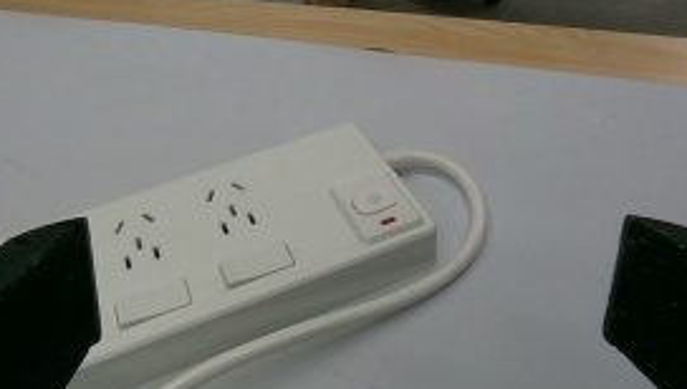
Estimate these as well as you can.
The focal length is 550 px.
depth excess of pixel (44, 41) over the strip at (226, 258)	21.2cm.
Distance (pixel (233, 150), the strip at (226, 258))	10.7cm.
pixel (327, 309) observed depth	23.2cm.
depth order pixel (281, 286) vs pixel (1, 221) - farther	Pixel (1, 221).
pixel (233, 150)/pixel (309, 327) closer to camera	Pixel (309, 327).
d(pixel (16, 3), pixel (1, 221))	36.8cm.
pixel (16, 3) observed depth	54.4cm.
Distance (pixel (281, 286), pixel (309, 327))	1.9cm.
